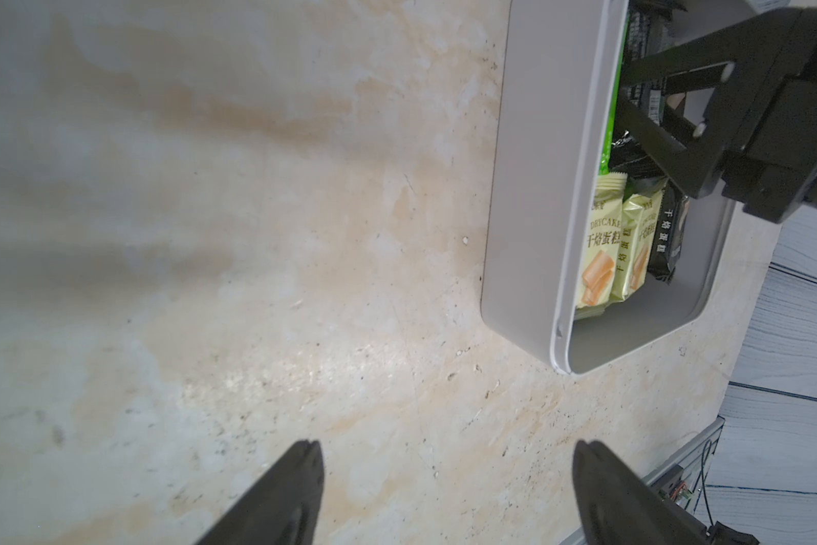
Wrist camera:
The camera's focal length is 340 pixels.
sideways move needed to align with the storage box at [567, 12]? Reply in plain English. Measured sideways from the fingers, the position of the storage box at [567, 12] is 2.1 in to the right.
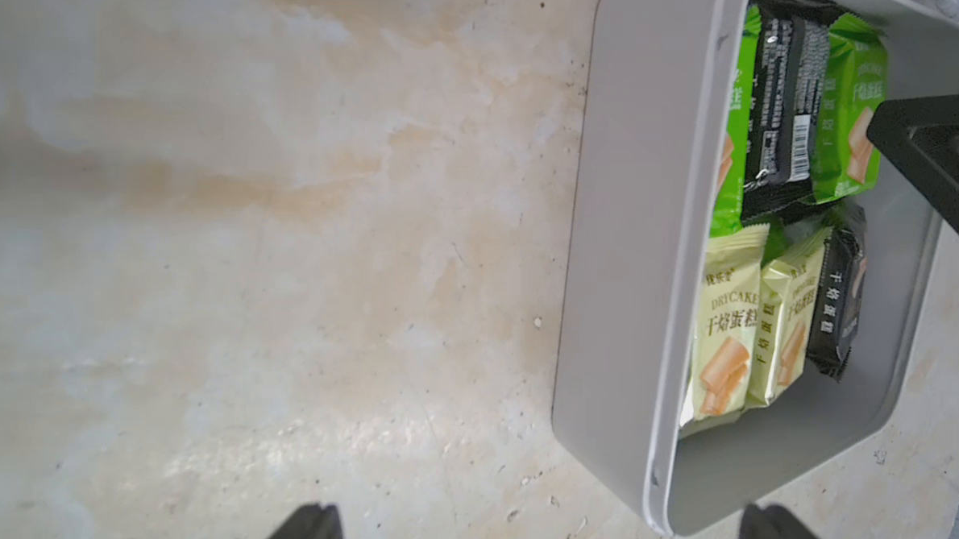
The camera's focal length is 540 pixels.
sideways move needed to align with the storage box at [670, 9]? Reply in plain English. Measured sideways from the fingers, the position of the storage box at [670, 9] is 1.8 in to the right.
